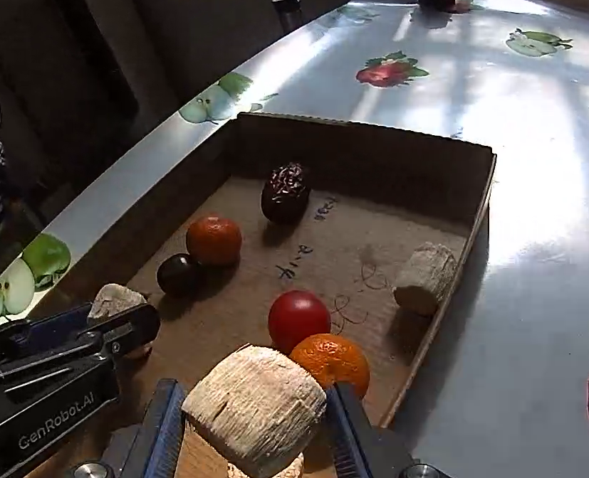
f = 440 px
Camera-wise, point x=223, y=138 or point x=151, y=95, which is closer?
[A] point x=223, y=138
[B] point x=151, y=95
Answer: [A]
Camera-wise, point x=42, y=32 or point x=31, y=256, which is closer?
[A] point x=31, y=256
[B] point x=42, y=32
Answer: [A]
Camera-wise, point x=74, y=135 or point x=256, y=193, which is closer?
[A] point x=74, y=135
[B] point x=256, y=193
Answer: [B]
What distance is point x=401, y=100 from the camera at?
[A] 37 cm
[B] 57 cm
[C] 89 cm
[D] 24 cm
Answer: [A]
How far off is point x=74, y=135 from point x=42, y=32?
[A] 225 cm
[B] 109 cm
[C] 53 cm
[D] 465 cm
Answer: [C]
How much is the distance from point x=256, y=193 to point x=223, y=138?
[A] 2 cm
[B] 3 cm
[C] 6 cm
[D] 1 cm
Answer: [C]
Length of the straight line joining point x=151, y=95 and point x=401, y=100?
[A] 176 cm
[B] 363 cm
Answer: [A]
